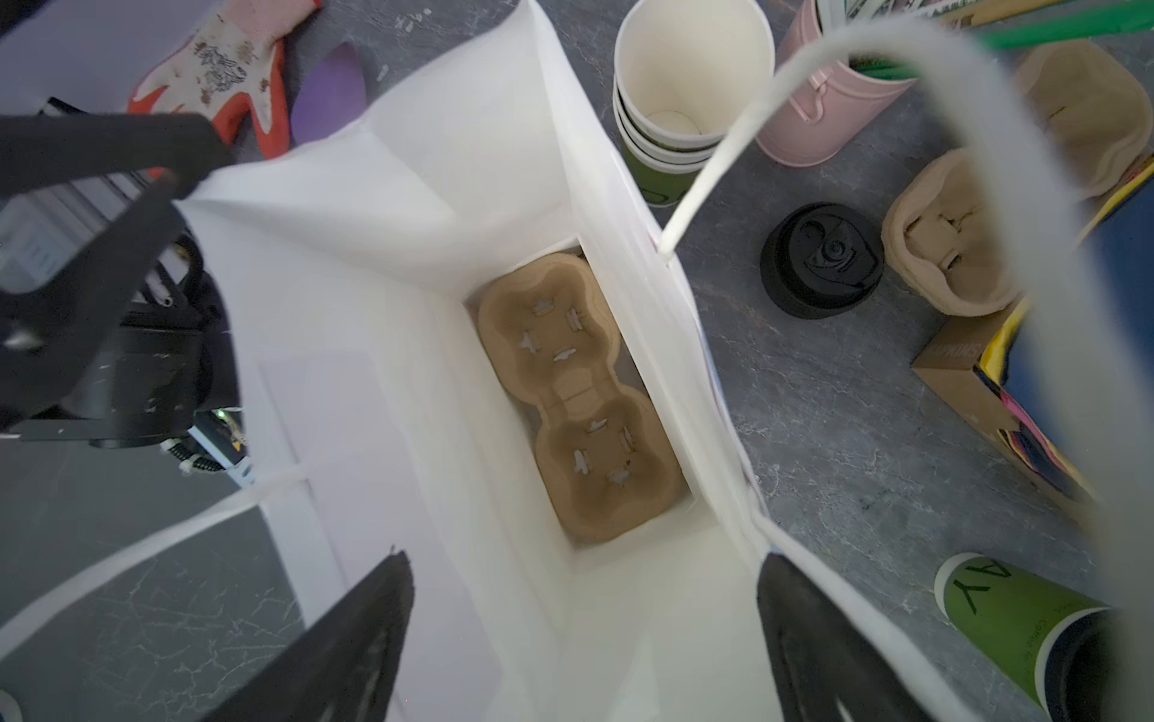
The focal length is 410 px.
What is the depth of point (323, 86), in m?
0.379
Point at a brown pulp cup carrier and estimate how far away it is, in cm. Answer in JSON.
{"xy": [550, 337], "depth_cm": 35.4}
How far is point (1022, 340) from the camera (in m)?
0.300
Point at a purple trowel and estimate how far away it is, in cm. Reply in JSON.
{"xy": [330, 103], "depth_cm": 38.0}
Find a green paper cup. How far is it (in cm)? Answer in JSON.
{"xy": [1040, 627], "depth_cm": 26.5}
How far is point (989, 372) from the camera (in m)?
0.291
